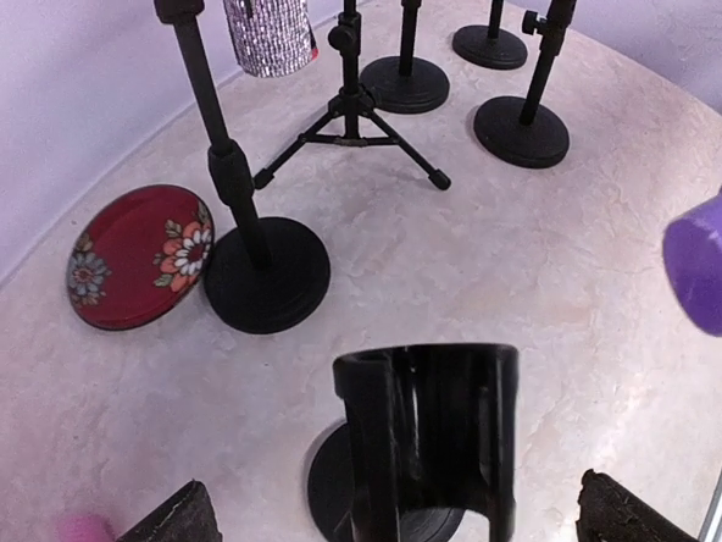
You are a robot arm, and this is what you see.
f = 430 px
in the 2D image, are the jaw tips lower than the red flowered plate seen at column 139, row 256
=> Yes.
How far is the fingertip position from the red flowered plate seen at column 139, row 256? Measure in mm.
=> Close to 366 millimetres.
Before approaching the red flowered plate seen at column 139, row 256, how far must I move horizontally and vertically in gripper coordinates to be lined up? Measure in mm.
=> You'd move 237 millimetres left and 39 millimetres down.
